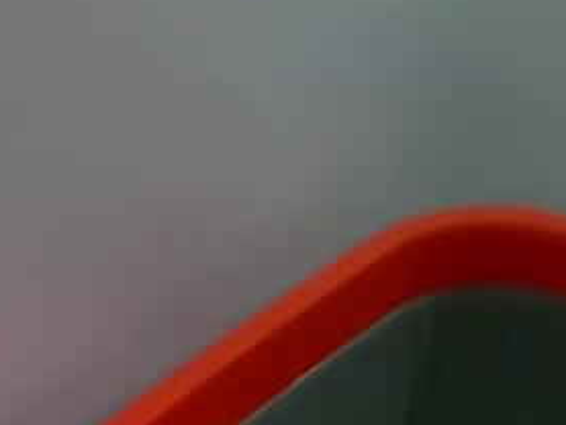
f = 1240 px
Q: I'd like the distance from the camera to the spot at pixel x=90, y=411.
1) 17.1 centimetres
2) 33.4 centimetres
A: 2) 33.4 centimetres
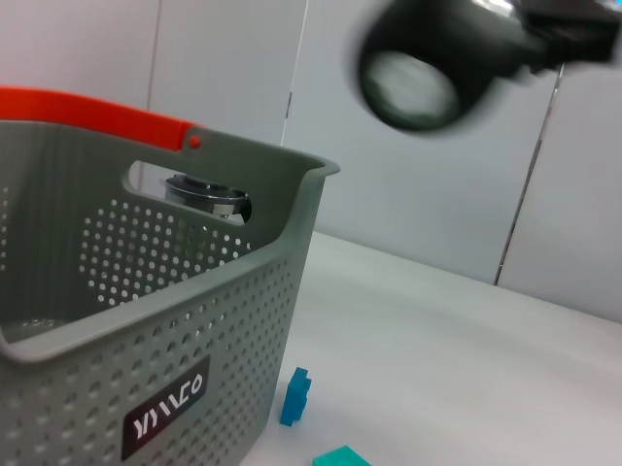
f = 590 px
Q: I'd like the distance from the camera to the spot at pixel x=615, y=318.
1) 82.6 centimetres
2) 54.7 centimetres
3) 36.2 centimetres
4) 124.8 centimetres
A: 1) 82.6 centimetres
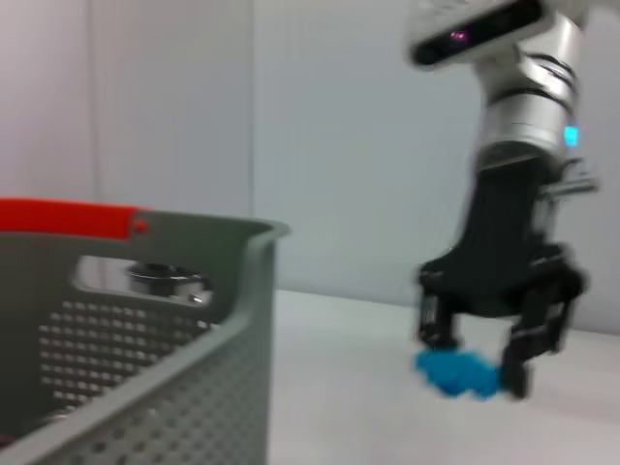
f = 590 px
Q: I'd like the distance from the camera to the spot at pixel x=434, y=391.
1) 88.0 centimetres
2) 59.4 centimetres
A: 2) 59.4 centimetres
